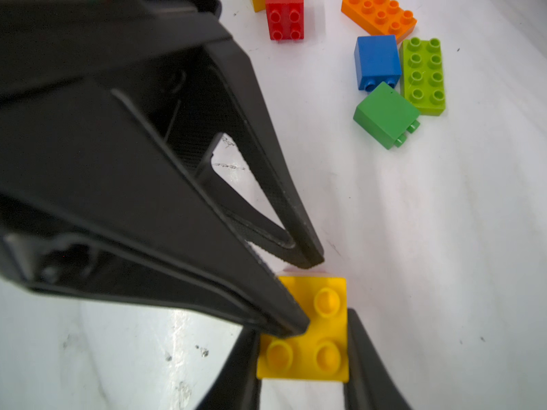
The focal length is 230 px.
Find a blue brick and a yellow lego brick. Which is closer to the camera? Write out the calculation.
Blue brick: at (376, 49), depth ~ 18.7 cm
Yellow lego brick: at (310, 356), depth ~ 7.6 cm
Compare the depths: 7.6 < 18.7
Answer: yellow lego brick
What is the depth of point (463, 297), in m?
0.153
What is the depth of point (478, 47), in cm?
20.5
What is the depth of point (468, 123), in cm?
18.6
